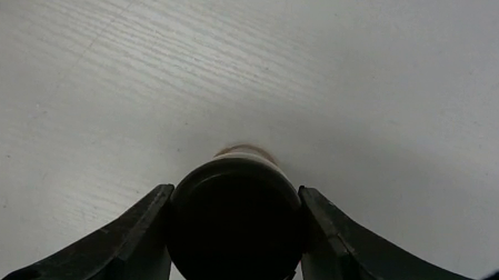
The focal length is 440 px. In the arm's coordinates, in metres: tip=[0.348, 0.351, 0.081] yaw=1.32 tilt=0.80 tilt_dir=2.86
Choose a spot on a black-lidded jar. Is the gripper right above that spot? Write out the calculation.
Black-lidded jar: pixel (233, 246)
Spot straight below the gripper: (235, 195)
Offset right in the picture ≈ -0.001 m
Offset up in the picture ≈ -0.008 m
Picture right, in the arm's axes = (cos(yaw), sin(yaw)) = (cos(1.32), sin(1.32)) = (0.248, 0.969)
Picture up, in the arm's axes = (-sin(yaw), cos(yaw)) = (-0.969, 0.248)
Move = offset right × picture right + offset up × picture up = -0.001 × (0.248, 0.969) + (-0.008) × (-0.969, 0.248) = (0.008, -0.003) m
New position = tip + move = (0.348, 0.351) + (0.008, -0.003) = (0.356, 0.348) m
Length of the move = √(0.008² + (-0.003)²) = 0.009 m
Lined up (within 0.02 m)? 0.009 < 0.02, so yes
